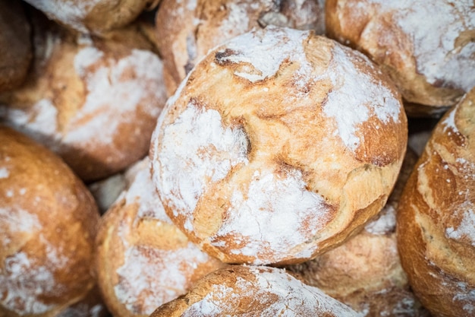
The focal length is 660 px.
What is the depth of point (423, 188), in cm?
51.7
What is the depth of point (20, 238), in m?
0.59
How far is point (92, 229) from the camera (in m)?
0.64
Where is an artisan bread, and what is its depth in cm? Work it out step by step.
Pixel: (278, 147)
Endpoints: (164, 201), (396, 92)
Apparent span = sqrt((396 - 164)^2 + (201 - 92)^2) = 256 px
Actual span ≈ 19.0 cm
Depth = focal length * actual span / apparent span = 660 * 19.0 / 256 = 49.0 cm
